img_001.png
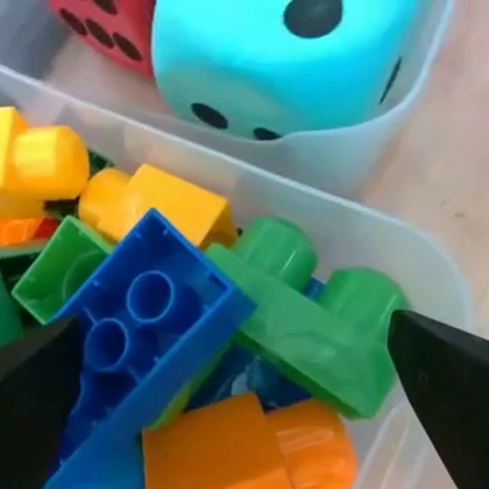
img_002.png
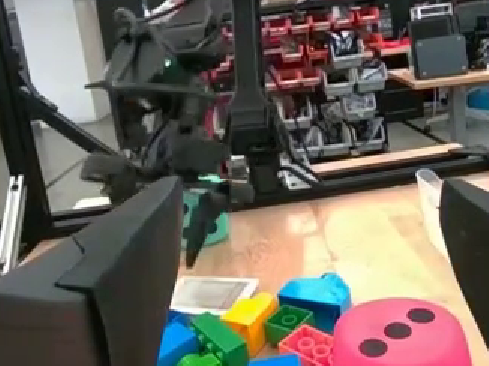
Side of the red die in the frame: right.
